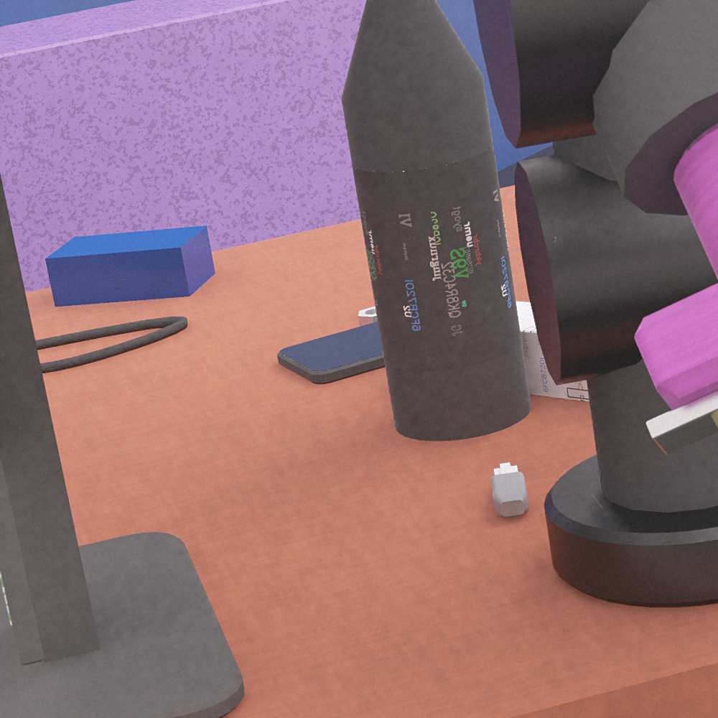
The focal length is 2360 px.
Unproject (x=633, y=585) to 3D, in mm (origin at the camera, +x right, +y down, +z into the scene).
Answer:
(118, 98, 1017)

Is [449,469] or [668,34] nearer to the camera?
[668,34]

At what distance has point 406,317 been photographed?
1.252m

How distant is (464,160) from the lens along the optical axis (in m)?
1.226

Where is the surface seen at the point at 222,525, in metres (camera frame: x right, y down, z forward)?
(-0.069, 0.085, 1.200)

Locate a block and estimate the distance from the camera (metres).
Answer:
(131,266), 1.639 metres

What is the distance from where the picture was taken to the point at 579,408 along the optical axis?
4.206 ft

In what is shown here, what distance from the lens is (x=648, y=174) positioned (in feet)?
2.323

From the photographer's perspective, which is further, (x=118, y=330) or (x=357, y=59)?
(x=118, y=330)

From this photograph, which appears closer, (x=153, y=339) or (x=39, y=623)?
(x=39, y=623)

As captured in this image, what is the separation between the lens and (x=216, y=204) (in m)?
3.269

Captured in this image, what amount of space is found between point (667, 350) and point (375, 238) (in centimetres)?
58.1

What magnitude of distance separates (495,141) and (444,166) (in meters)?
4.758

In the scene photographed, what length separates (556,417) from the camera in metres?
1.275

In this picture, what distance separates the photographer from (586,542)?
1026mm

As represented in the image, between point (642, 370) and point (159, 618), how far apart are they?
0.248 m

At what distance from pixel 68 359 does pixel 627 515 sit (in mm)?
570

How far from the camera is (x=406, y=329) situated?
49.38 inches
